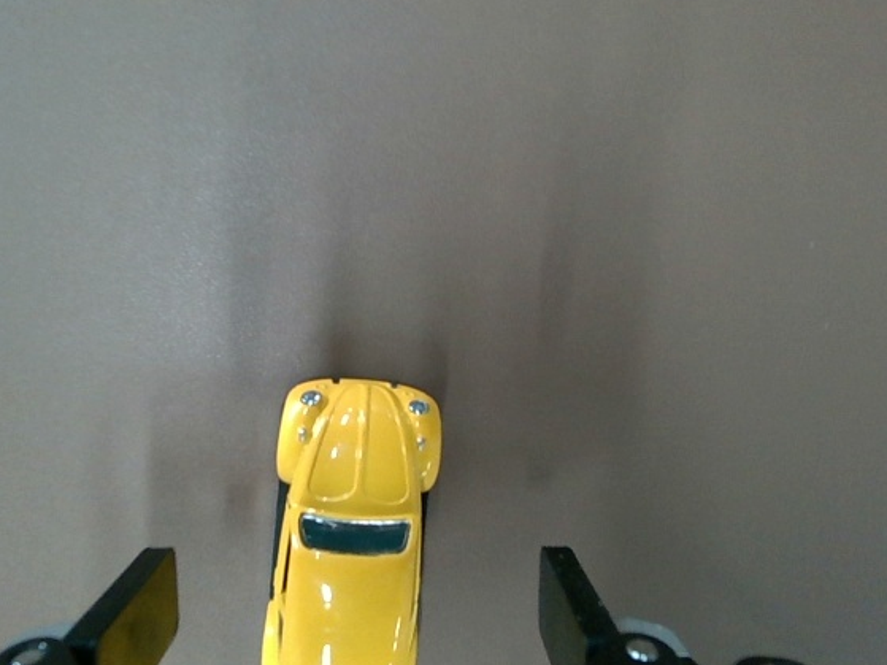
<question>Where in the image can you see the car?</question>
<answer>(346,549)</answer>
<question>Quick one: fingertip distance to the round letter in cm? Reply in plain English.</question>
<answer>I can't tell, because I don't see any round letter.</answer>
